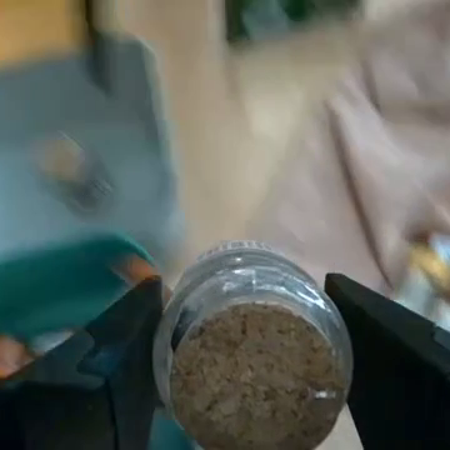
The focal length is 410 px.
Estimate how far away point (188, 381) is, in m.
0.072
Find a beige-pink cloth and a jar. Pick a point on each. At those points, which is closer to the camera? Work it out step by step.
Beige-pink cloth: at (431, 150), depth: about 27.5 cm
Jar: at (253, 349), depth: about 7.1 cm
Depths: 7.1 < 27.5
Closer to the camera: jar
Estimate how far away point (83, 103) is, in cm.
31.2
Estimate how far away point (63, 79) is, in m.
0.288
